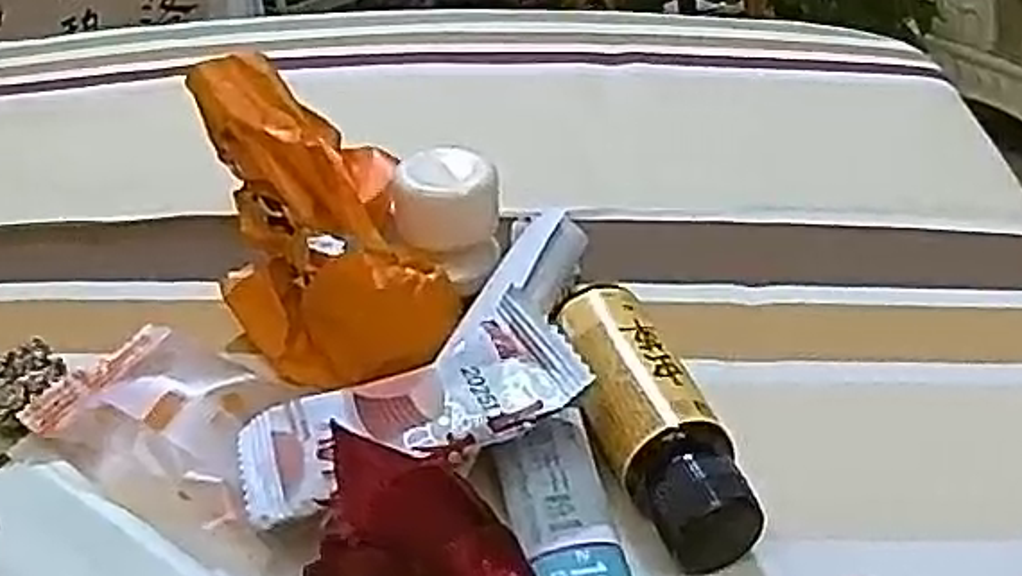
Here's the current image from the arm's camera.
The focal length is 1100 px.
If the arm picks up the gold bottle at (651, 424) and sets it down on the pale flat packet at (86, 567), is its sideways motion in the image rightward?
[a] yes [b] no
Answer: b
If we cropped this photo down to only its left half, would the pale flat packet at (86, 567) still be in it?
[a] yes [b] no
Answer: a
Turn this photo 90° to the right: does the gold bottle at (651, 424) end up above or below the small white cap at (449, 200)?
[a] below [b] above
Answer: a
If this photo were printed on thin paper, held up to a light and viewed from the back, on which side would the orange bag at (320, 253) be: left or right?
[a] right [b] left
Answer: a
